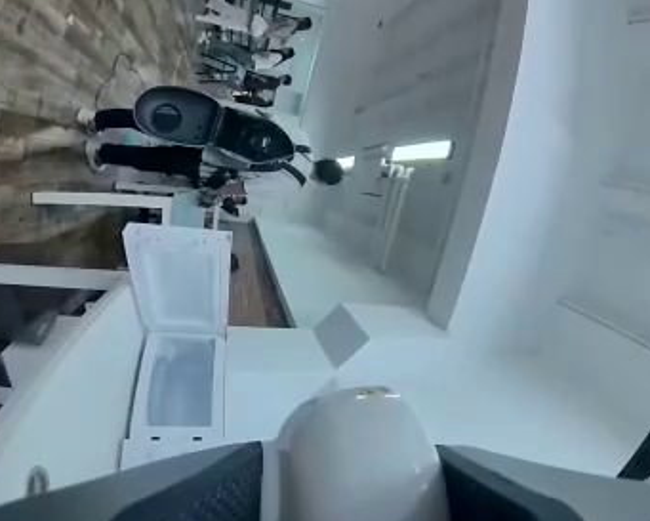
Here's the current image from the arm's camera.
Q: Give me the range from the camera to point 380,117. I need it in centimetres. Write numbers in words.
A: four hundred forty-nine centimetres
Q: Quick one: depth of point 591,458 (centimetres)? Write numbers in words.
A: seventy-three centimetres
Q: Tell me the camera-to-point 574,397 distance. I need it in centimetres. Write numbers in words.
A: one hundred eighteen centimetres
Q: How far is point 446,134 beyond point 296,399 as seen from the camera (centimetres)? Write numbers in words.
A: one hundred eighty-seven centimetres
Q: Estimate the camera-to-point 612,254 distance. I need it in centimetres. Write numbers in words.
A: one hundred thirty-seven centimetres
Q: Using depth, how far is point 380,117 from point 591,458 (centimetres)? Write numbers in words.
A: four hundred ninety-two centimetres
